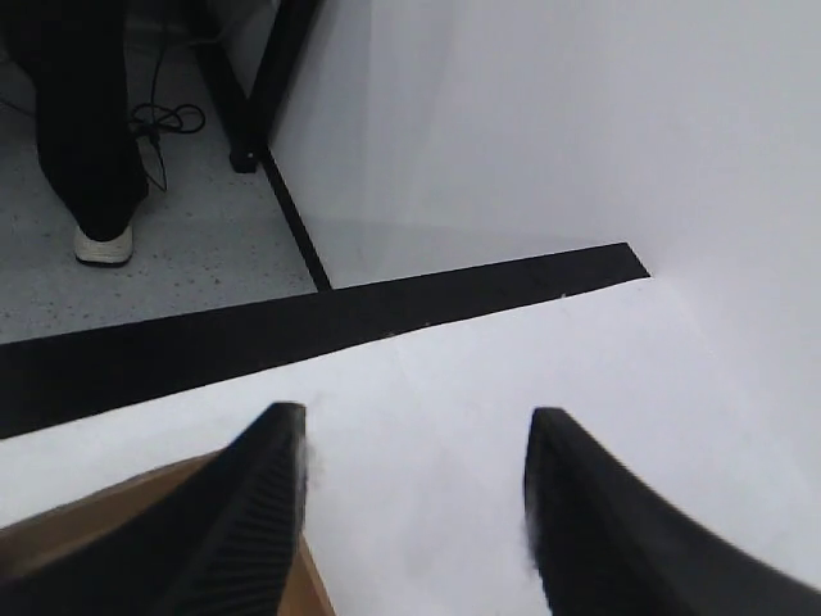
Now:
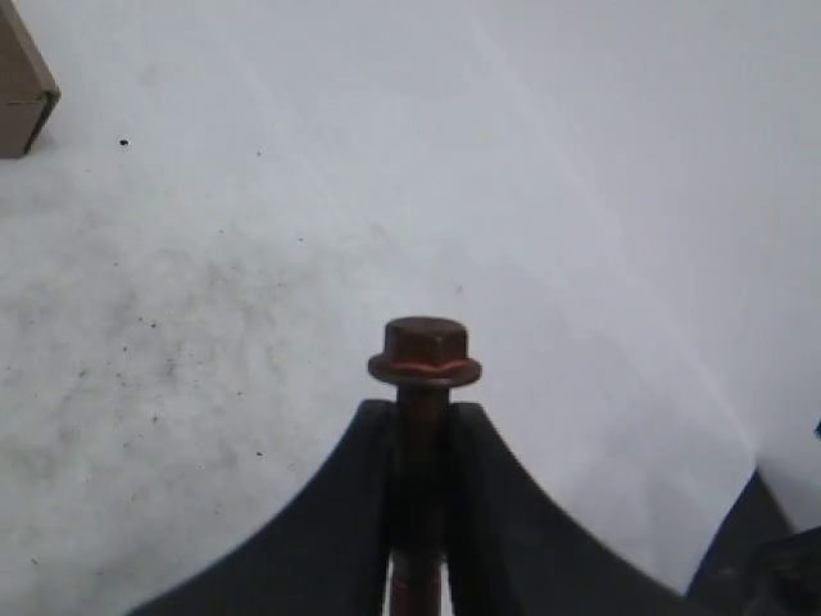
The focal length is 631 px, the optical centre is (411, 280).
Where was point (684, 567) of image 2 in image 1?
out of view
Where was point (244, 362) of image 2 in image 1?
out of view
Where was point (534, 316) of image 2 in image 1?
out of view
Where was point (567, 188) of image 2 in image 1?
[800, 490]
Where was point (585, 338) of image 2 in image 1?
out of view
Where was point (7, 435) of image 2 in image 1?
out of view
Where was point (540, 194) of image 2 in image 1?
[769, 518]
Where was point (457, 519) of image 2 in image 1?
on the gripper
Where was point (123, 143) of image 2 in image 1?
out of view
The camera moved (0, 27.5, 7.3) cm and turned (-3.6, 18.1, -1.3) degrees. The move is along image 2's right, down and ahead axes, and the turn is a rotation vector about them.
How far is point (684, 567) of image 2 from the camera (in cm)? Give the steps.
Match in image 1: out of view, so can't triangulate
Depth by eye: about 44.9 cm
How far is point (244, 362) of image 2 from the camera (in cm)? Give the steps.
Match in image 1: out of view, so can't triangulate
Depth by eye: about 29.8 cm
